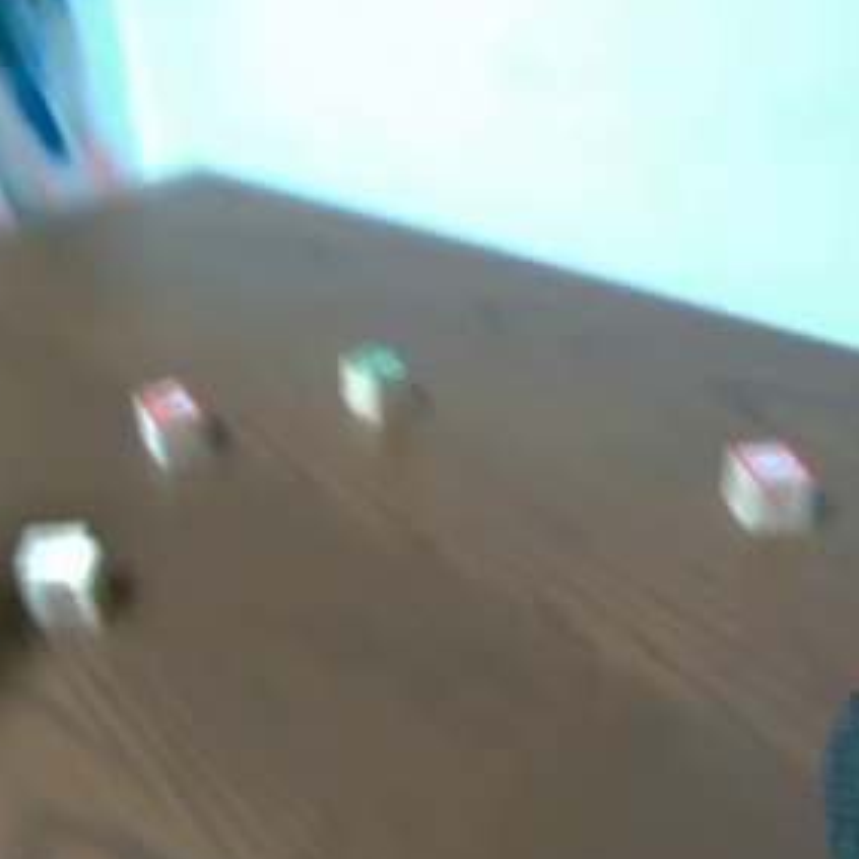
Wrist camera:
What depth would a depth sensor at the camera report for the block located at x=769, y=485? In millimeters, please. Answer in a sentence.

It's roughly 480 mm from the lens.

Looking at the block located at x=769, y=485, how wide is it? In millimeters, please. Tell me briefly.

Close to 45 mm.

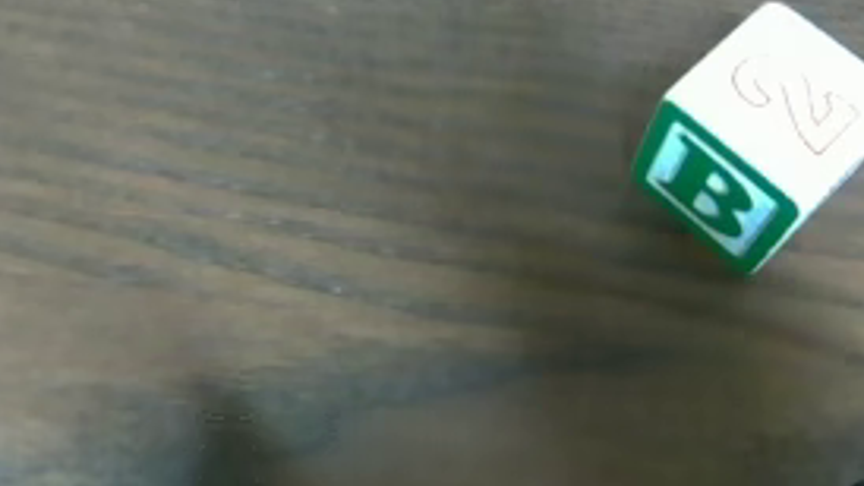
What depth would a depth sensor at the camera report for the block located at x=786, y=108? In millimeters, please. Answer in a sentence.

It's roughly 172 mm from the lens.

